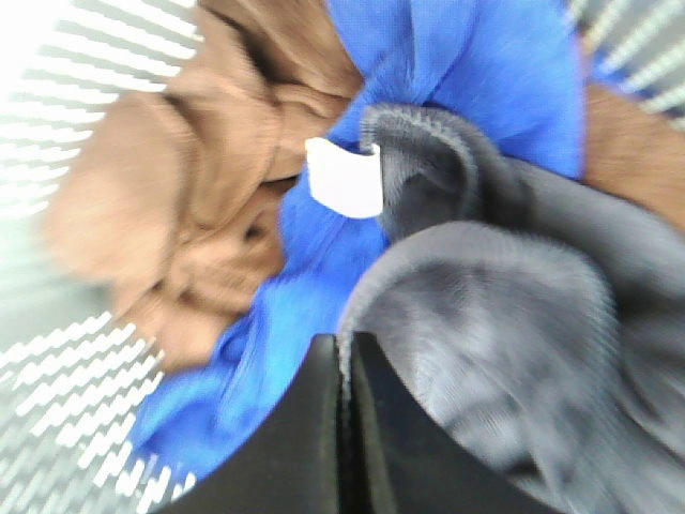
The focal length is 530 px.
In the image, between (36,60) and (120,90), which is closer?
(36,60)

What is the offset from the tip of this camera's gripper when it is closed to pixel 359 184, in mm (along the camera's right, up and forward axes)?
(7, 49, 64)

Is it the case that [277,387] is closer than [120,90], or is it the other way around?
[120,90]

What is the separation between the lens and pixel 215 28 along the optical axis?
0.621 feet

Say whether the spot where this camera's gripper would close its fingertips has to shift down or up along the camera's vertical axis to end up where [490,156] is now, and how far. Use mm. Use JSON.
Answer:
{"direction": "up", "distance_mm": 57}

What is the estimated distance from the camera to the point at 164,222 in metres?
0.226

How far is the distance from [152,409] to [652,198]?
216mm

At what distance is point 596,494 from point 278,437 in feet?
0.475

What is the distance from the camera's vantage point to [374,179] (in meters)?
0.183

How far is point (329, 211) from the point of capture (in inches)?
8.42

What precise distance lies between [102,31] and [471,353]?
0.562 feet

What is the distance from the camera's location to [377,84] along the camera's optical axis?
0.178 m

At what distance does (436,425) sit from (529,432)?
12.9 cm

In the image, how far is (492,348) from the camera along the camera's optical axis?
195 mm

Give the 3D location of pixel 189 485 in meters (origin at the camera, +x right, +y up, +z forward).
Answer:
(-0.068, -0.114, 0.241)

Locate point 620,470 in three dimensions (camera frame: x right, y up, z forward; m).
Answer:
(0.089, -0.075, 0.169)

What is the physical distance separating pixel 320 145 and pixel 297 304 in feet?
0.261

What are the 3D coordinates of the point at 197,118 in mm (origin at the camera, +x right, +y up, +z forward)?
(-60, 48, 221)

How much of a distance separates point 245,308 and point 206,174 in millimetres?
62

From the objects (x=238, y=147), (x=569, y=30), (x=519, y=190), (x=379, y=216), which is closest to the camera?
(x=569, y=30)

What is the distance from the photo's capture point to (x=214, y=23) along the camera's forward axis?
0.618ft

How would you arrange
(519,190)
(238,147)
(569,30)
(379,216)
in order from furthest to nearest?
(238,147)
(379,216)
(519,190)
(569,30)

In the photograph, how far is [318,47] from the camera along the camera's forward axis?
0.638ft

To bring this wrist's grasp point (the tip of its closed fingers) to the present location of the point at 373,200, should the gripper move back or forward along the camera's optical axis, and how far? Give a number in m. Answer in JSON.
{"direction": "forward", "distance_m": 0.066}

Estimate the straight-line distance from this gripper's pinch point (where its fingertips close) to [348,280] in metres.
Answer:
0.104

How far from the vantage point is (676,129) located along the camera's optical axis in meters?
0.161
